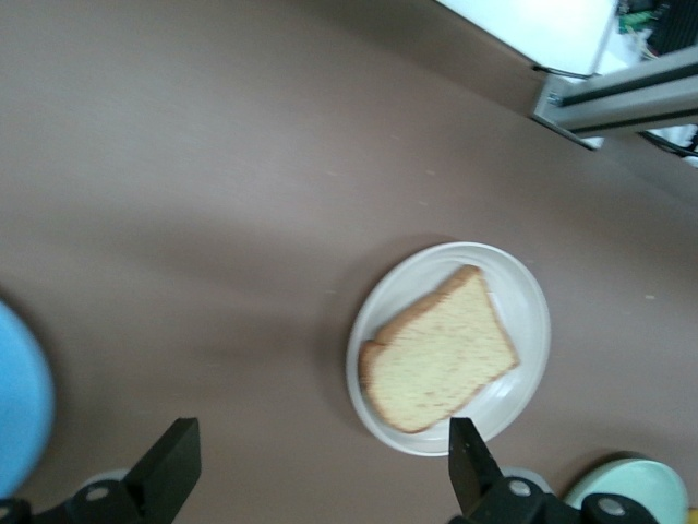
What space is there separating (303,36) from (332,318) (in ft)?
0.733

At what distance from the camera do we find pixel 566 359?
0.451 m

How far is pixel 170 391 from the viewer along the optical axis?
13.01 inches

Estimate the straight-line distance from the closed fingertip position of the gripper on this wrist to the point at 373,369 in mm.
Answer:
190

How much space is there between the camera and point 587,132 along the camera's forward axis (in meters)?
0.383

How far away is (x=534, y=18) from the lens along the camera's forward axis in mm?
374

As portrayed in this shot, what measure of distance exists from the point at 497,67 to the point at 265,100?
0.208 metres

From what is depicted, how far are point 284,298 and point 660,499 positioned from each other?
1.759ft

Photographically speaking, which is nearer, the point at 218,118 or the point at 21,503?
the point at 21,503

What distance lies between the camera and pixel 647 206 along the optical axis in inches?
17.78

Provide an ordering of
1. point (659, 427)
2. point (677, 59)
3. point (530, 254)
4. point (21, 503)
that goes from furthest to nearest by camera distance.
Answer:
point (659, 427)
point (530, 254)
point (677, 59)
point (21, 503)

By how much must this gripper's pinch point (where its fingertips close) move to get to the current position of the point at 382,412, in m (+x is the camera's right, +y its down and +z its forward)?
(0.036, 0.062, 0.196)

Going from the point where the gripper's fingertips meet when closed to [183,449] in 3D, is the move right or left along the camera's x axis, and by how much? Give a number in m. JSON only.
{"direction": "left", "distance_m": 0.044}

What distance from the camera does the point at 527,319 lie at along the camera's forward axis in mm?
406

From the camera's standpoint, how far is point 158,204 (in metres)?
0.307

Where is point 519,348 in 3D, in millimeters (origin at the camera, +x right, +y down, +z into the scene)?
(163, 80, 410)

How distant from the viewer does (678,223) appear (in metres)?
0.470

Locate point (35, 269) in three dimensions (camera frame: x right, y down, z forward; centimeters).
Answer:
(-21.9, 0.2, 28.9)

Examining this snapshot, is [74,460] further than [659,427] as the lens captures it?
No

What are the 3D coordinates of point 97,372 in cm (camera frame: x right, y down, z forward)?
(-18.9, 7.9, 31.1)

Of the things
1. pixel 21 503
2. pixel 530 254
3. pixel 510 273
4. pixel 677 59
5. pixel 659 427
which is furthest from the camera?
pixel 659 427

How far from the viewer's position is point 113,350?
31.3 cm

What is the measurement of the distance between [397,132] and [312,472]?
0.308m

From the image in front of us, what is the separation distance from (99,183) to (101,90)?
0.063 m

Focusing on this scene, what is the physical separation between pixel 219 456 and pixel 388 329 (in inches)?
6.98

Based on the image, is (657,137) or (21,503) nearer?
(21,503)

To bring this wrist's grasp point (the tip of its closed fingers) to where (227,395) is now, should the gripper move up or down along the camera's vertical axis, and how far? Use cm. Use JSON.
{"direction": "down", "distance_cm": 4.4}
